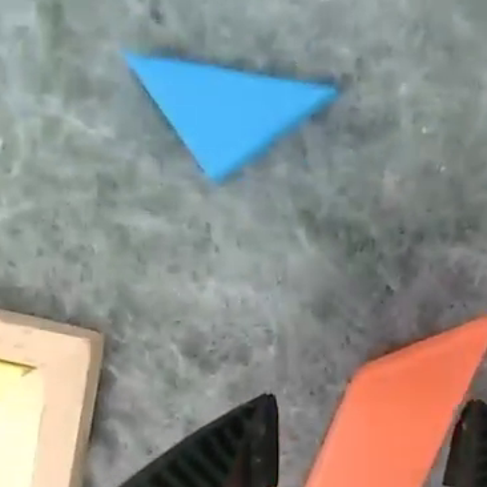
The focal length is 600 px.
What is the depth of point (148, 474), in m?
0.100
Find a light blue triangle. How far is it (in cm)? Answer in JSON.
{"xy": [225, 104], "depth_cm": 13.3}
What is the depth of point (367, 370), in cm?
14.3
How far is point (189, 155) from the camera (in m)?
0.142
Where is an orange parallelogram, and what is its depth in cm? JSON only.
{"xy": [393, 421], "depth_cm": 14.5}
